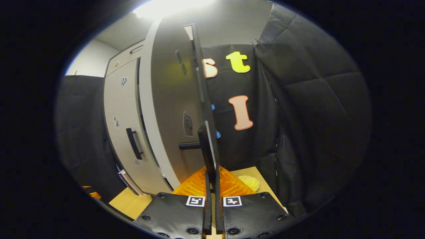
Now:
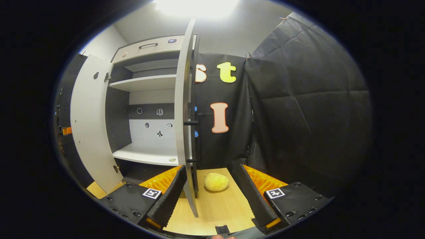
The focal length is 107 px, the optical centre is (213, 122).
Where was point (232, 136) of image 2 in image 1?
[257, 131]
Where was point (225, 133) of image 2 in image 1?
[250, 129]
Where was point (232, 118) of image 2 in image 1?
[255, 110]
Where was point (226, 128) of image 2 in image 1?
[250, 124]
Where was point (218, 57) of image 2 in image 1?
[224, 48]
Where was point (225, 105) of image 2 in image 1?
[245, 97]
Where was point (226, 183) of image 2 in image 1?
[258, 185]
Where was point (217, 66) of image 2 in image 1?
[226, 57]
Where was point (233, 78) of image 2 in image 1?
[247, 67]
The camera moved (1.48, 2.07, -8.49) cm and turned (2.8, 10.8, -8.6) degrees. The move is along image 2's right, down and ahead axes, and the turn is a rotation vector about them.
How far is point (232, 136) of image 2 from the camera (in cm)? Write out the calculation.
Match in image 1: (257, 131)
Lens distortion: small
With the camera's turn undone = (257, 131) rotated by (-2.8, -10.8, 8.6) degrees = (233, 140)
Parallax in y = 140 - 136 = 4 px, too small to triangulate
Depth ≈ 93.3 cm
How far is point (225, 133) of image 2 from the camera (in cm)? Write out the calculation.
Match in image 1: (250, 129)
Lens distortion: small
With the camera's turn undone = (250, 129) rotated by (-2.8, -10.8, 8.6) degrees = (227, 138)
Parallax in y = 138 - 133 = 5 px, too small to triangulate
Depth ≈ 91.5 cm
